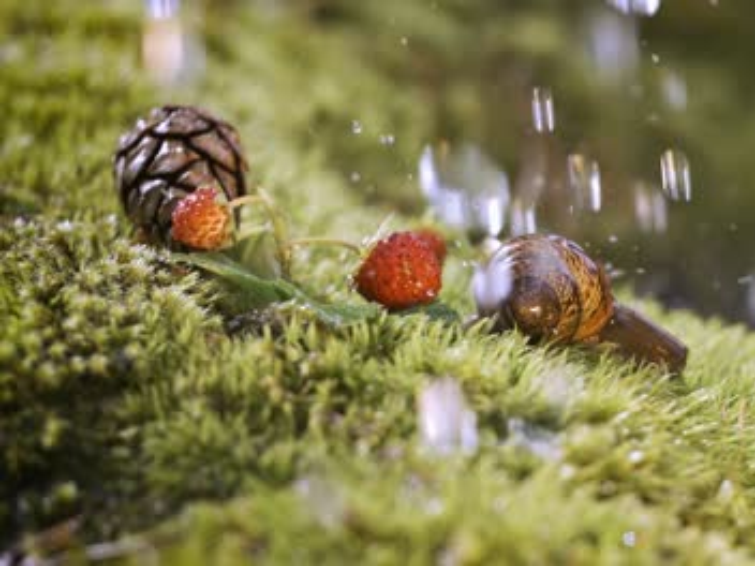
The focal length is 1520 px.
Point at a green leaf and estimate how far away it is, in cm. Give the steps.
Position in the image: (269, 290)
Edges: (174, 260), (378, 314)
Span in pixels = sqrt((378 - 174)^2 + (314 - 260)^2) = 211 px
True span: about 3.4 cm
Depth = focal length * true span / span in pixels = 1520 * 3.4 / 211 = 24.5 cm
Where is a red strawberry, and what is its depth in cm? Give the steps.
Position in the image: (400, 271)
Edges: (357, 286), (438, 260)
Span in pixels = sqrt((438 - 357)^2 + (286 - 260)^2) = 85 px
True span: about 1.4 cm
Depth = focal length * true span / span in pixels = 1520 * 1.4 / 85 = 25.0 cm
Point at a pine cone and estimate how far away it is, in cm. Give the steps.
Position in the image: (174, 166)
Edges: (125, 209), (226, 123)
Span in pixels = sqrt((226 - 125)^2 + (209 - 123)^2) = 133 px
True span: about 2.3 cm
Depth = focal length * true span / span in pixels = 1520 * 2.3 / 133 = 26.3 cm
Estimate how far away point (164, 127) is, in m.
0.270
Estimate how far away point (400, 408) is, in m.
0.221
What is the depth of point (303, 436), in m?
0.216
